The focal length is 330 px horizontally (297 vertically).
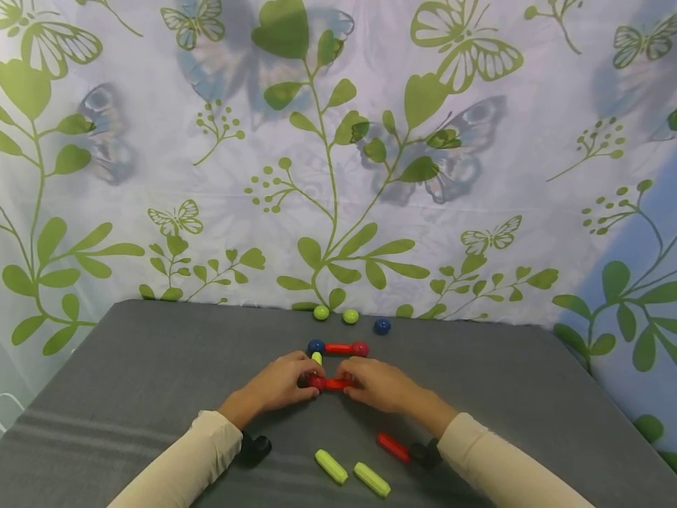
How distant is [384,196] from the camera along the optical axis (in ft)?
2.043

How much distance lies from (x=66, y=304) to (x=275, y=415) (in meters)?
0.498

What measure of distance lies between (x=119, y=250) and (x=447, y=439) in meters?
0.698

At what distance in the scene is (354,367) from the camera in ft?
1.774

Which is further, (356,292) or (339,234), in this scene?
(356,292)

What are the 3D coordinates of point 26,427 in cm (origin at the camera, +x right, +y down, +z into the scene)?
(-48.3, 29.9, 45.6)

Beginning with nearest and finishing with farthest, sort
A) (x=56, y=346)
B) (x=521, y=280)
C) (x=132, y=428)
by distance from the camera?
1. (x=132, y=428)
2. (x=56, y=346)
3. (x=521, y=280)

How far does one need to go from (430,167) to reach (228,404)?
527 mm

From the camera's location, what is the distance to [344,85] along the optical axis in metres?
0.501

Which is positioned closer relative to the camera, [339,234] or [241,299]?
[339,234]

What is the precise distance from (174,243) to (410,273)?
49.7cm

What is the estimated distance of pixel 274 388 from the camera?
18.97 inches

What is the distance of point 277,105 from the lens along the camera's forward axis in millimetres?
522

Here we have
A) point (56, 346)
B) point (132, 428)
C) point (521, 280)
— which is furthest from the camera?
point (521, 280)

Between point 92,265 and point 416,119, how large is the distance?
27.47 inches

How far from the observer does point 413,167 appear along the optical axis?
591 mm

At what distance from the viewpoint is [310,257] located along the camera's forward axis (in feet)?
2.264

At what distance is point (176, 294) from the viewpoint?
2.417ft

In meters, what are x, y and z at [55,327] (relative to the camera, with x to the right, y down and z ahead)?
(-0.561, 0.162, 0.592)

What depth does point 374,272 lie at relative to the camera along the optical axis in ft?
2.353

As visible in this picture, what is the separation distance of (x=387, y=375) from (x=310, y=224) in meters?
0.324

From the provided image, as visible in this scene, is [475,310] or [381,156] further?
[475,310]

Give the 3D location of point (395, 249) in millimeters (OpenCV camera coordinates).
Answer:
(111, -9, 675)
